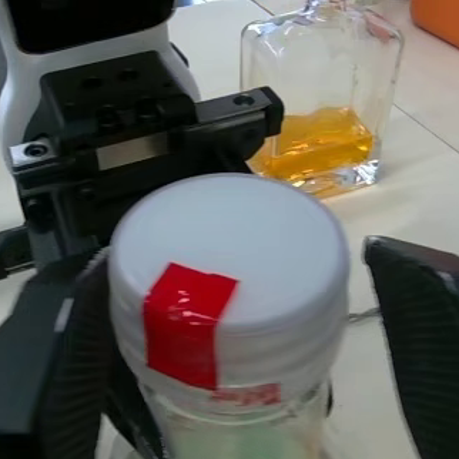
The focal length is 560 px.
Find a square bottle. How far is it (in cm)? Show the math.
Position in the image: (325, 96)
Endpoints: (240, 71), (392, 100)
Size in the image = sqrt((392 - 240)^2 + (100 - 71)^2) = 155 px
Real size ≈ 9.9 cm
Depth = focal length * real size / size in the image = 560 * 9.9 / 155 = 35.8 cm
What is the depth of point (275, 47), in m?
0.33
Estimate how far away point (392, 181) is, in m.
0.40
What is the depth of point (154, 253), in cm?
8.6
